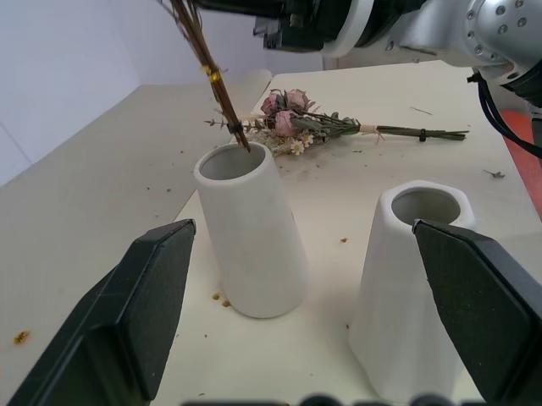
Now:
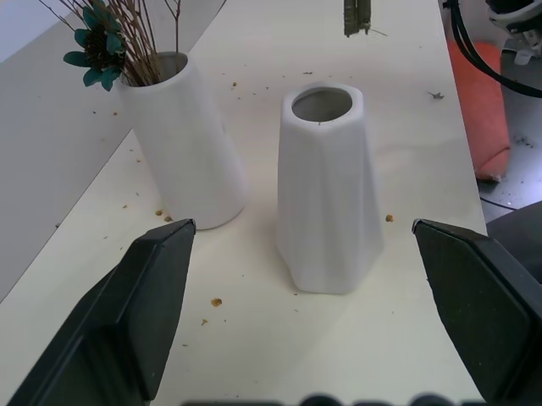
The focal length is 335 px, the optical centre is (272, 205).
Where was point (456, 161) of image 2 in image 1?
[533, 247]
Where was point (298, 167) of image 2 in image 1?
[397, 270]
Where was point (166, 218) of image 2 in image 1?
[224, 301]
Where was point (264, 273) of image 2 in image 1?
[335, 373]
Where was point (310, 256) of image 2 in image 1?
[400, 364]
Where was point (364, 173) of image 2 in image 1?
hidden
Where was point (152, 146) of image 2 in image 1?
[226, 236]
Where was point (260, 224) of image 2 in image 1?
[325, 314]
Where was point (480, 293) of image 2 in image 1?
on the gripper
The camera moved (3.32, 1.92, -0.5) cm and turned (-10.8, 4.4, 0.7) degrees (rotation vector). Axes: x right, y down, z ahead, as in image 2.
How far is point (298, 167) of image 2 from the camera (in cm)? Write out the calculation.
Same point in image 1: (397, 270)
Lens distortion: small
With the camera's turn undone = (397, 270) rotated by (10.8, -4.4, -0.7) degrees = (367, 204)
Parallax in x = 367 - 298 = 69 px
Pixels from centre = 367 - 272 = 95 px
Depth = (focal length * move right - pixels from centre * move ahead) / parallax = (335 * 3.32 - 95 * (-0.5)) / 69 = (1112.2 - (-47.5)) / 69 = 1159.7 / 69 = 16.8 cm
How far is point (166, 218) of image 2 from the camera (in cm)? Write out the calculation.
Same point in image 1: (224, 301)
Lens distortion: small
With the camera's turn undone = (224, 301) rotated by (10.8, -4.4, -0.7) degrees = (200, 237)
Parallax in x = 200 - 166 = 34 px
Pixels from centre = 200 - 272 = -72 px
Depth = (focal length * move right - pixels from centre * move ahead) / parallax = (335 * 3.32 - (-72) * (-0.5)) / 34 = (1112.2 - 36) / 34 = 1076.2 / 34 = 31.7 cm
